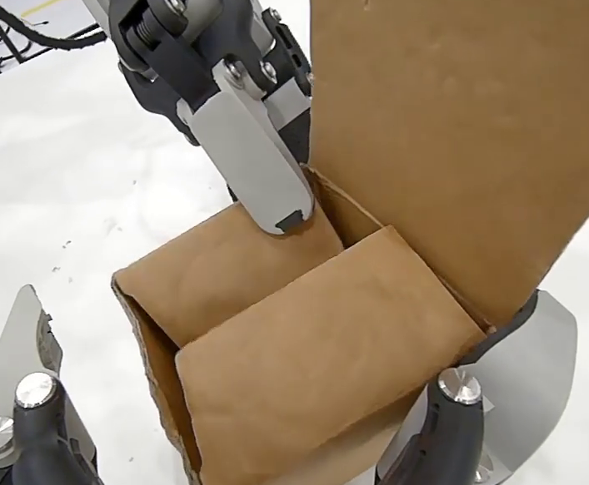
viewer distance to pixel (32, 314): 9.7 centimeters.
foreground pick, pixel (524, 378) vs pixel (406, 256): Pixel (524, 378).
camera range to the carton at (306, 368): 10.3 centimeters.
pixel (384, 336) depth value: 10.5 centimeters.
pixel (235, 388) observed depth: 10.2 centimeters.
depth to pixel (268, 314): 11.2 centimeters.
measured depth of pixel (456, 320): 10.5 centimeters.
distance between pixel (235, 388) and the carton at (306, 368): 1.9 centimeters.
